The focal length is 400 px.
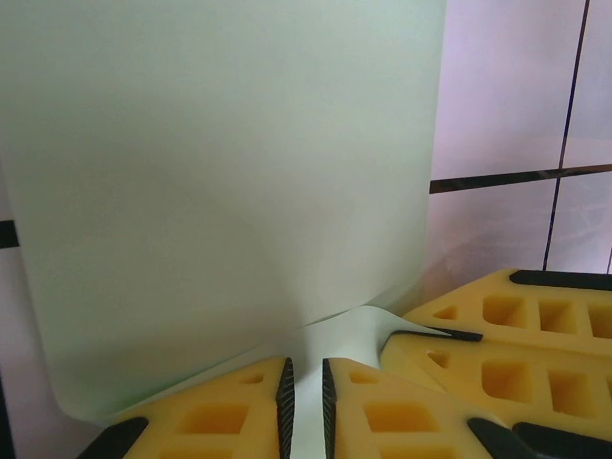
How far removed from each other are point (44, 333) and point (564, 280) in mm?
122

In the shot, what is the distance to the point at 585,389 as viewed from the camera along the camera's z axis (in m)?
0.086

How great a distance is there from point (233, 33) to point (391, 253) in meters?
0.068

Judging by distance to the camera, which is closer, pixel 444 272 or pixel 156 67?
pixel 156 67

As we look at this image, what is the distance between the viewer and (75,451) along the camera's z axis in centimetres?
6.8

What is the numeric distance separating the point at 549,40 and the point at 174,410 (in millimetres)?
168

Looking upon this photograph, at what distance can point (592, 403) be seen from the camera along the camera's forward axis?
8.3 cm

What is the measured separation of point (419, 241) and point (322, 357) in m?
0.045

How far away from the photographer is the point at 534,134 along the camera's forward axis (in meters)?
0.150

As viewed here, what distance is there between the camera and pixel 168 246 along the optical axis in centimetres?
7.1

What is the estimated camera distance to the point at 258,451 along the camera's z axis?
55 millimetres

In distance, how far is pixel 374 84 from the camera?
9.4cm

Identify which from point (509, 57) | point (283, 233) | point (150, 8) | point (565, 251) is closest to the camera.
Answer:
point (150, 8)

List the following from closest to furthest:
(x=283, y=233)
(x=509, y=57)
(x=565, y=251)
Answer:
(x=283, y=233)
(x=509, y=57)
(x=565, y=251)

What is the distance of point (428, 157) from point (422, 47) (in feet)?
0.095

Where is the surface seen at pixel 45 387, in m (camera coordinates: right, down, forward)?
(-0.042, 0.026, 0.063)

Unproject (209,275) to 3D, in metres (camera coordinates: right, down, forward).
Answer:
(-0.019, 0.009, 0.077)

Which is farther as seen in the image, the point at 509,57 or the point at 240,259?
the point at 509,57

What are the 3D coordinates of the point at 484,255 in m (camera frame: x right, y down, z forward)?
(0.065, 0.009, 0.144)

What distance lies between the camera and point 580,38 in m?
0.160

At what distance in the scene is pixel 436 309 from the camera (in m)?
0.110

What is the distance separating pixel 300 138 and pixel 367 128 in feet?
0.067

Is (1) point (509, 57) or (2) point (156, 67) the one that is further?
(1) point (509, 57)
